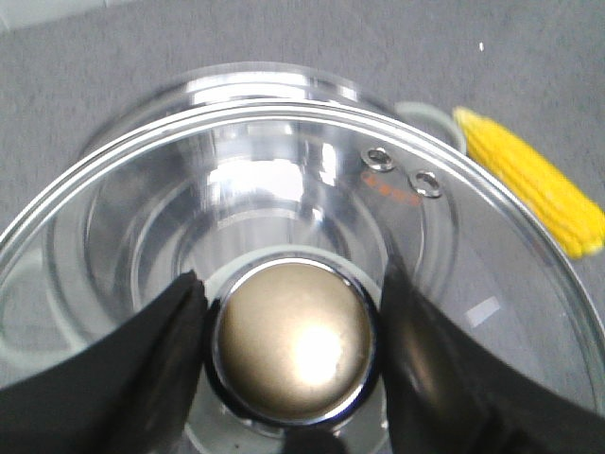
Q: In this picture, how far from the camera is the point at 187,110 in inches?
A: 8 inches.
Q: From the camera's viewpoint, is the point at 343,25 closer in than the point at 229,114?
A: No.
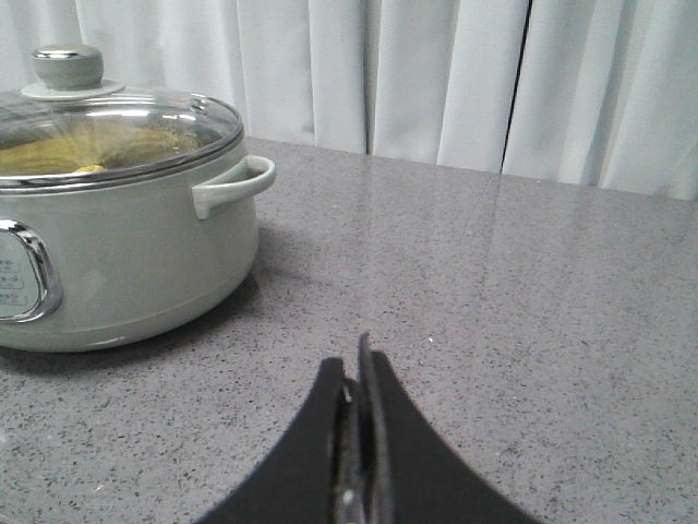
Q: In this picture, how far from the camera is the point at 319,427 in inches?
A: 3 inches.
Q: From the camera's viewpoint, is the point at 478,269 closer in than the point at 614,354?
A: No.
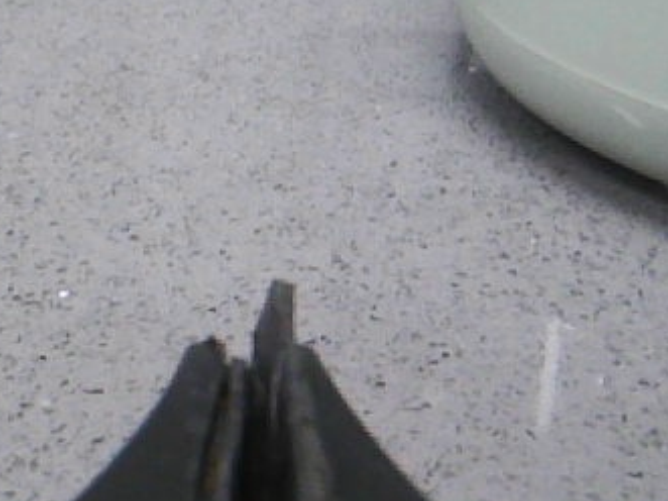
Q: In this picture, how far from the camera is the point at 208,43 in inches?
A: 15 inches.
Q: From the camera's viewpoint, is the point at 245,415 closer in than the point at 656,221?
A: Yes.
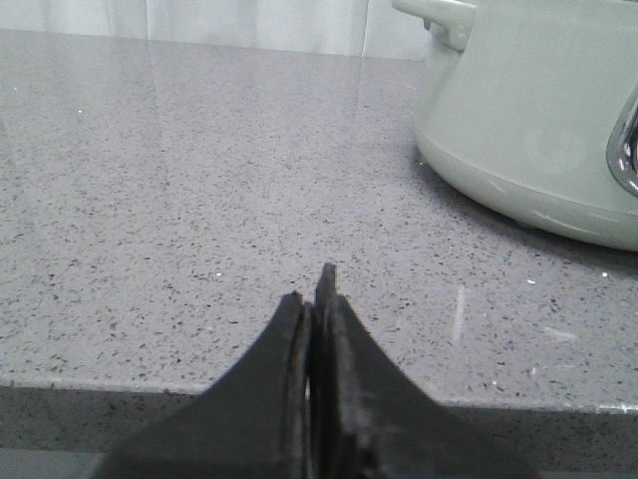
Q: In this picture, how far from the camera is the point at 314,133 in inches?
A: 17 inches.
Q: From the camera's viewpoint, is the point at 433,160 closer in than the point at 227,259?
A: No.
